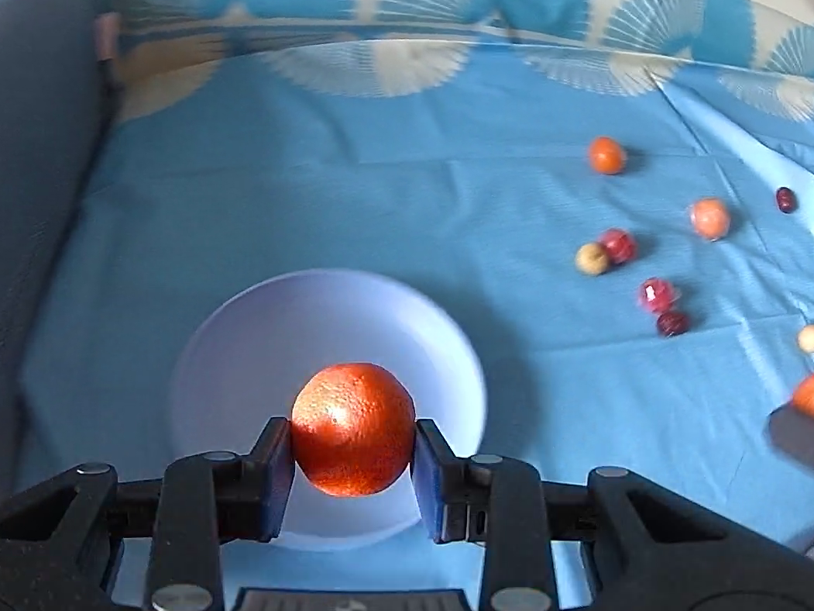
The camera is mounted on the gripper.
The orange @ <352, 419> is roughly 1.2 inches across.
